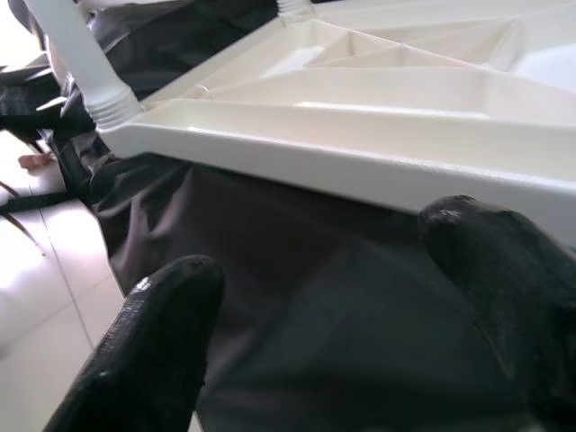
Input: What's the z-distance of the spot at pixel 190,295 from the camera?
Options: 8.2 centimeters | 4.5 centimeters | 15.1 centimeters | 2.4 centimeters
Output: 8.2 centimeters
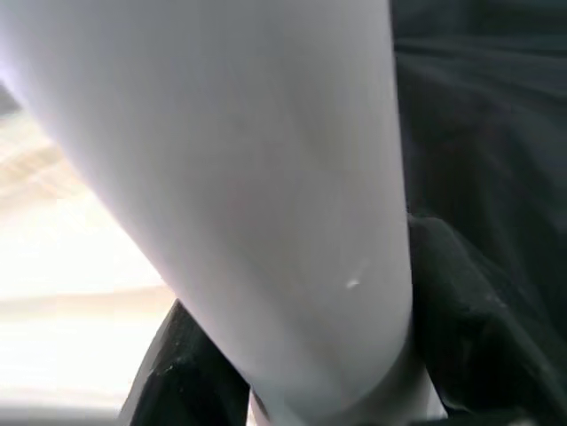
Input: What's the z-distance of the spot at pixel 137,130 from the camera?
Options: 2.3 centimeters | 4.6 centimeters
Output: 4.6 centimeters
